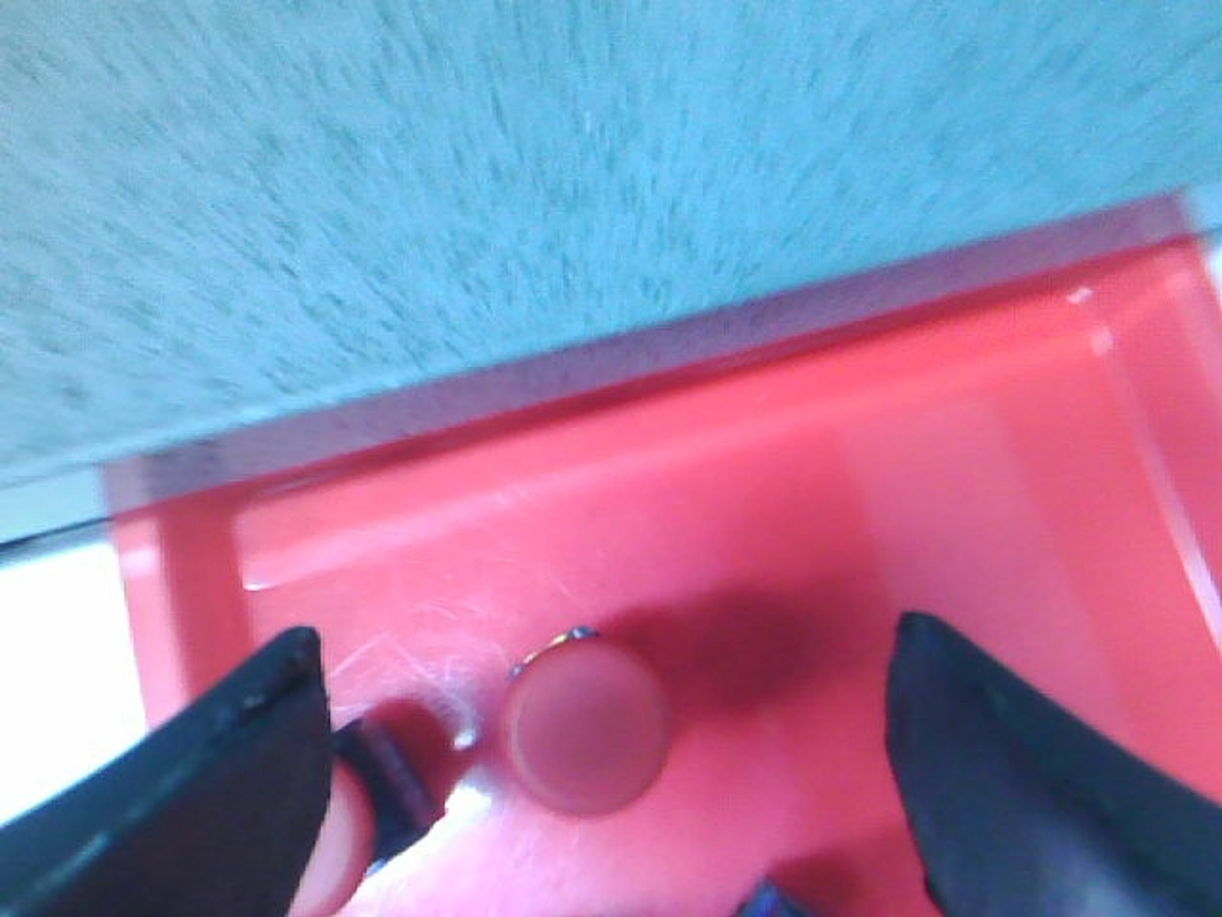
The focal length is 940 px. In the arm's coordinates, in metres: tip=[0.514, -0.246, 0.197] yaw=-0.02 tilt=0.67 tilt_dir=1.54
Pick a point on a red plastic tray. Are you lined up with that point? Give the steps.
Red plastic tray: pixel (995, 463)
Going straight down, the gripper lands at: (624, 715)
Offset right in the picture: about 0.120 m
Offset up in the picture: about 0.076 m
Picture right, in the arm's axes = (cos(yaw), sin(yaw)) = (cos(-0.02), sin(-0.02)) = (1.000, -0.020)
Picture up, in the arm's axes = (-sin(yaw), cos(yaw)) = (0.020, 1.000)
Move = offset right * picture right + offset up * picture up = 0.120 * (1.000, -0.020) + 0.076 * (0.020, 1.000) = (0.122, 0.074) m
Goal = tip + move = (0.514, -0.246) + (0.122, 0.074) = (0.636, -0.172) m
Length of the move = sqrt(0.122^2 + 0.074^2) = 0.143 m
Lined up (within 0.02 m)? 0.143 >= 0.02, so no
